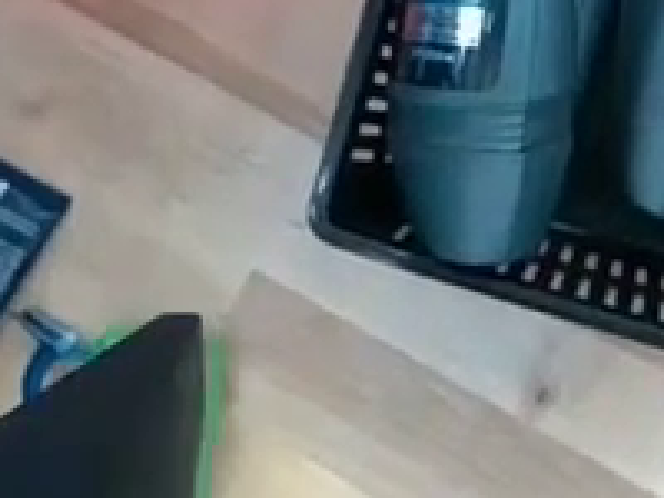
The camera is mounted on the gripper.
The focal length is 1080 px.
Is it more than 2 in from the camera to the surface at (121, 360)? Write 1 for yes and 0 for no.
1
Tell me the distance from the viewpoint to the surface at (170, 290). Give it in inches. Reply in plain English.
From the viewpoint of this photo, the surface at (170, 290) is 13.4 in away.
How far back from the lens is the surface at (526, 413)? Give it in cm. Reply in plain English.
Relative to the camera, the surface at (526, 413) sits at a depth of 31.6 cm.
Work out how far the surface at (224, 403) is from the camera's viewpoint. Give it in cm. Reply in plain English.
Seen from the camera, the surface at (224, 403) lies at a depth of 34.0 cm.
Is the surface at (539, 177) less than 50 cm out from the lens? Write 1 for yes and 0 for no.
1
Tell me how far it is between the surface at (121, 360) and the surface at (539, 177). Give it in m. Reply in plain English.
Going straight from the surface at (121, 360) to the surface at (539, 177) covers 0.169 m.
